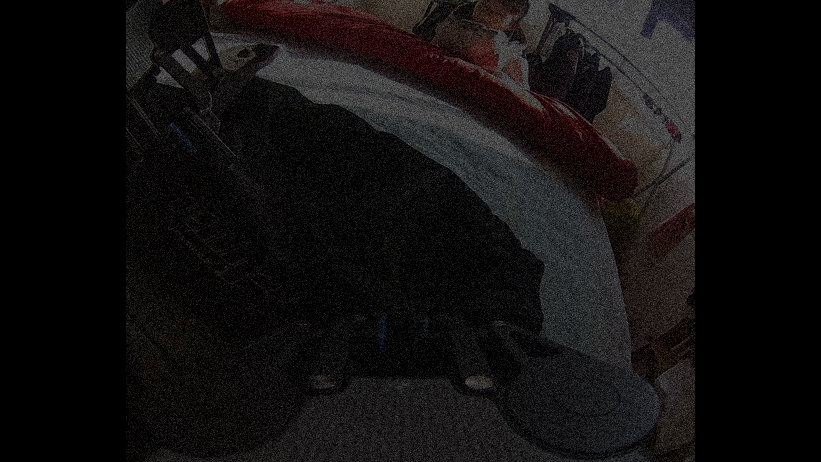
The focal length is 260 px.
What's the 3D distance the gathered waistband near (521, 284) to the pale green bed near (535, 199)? 27.7cm.
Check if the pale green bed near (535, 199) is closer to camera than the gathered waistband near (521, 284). No.
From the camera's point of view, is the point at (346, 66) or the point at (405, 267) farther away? The point at (346, 66).
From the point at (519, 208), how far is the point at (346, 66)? 48.3cm.
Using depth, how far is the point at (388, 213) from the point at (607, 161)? 73.4cm.
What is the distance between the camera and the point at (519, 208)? 34.0cm.
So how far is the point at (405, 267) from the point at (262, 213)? 9.4cm.
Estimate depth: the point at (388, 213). 16.5cm.
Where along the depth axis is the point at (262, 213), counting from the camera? 14.3cm.
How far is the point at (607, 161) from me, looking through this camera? 55.4cm.
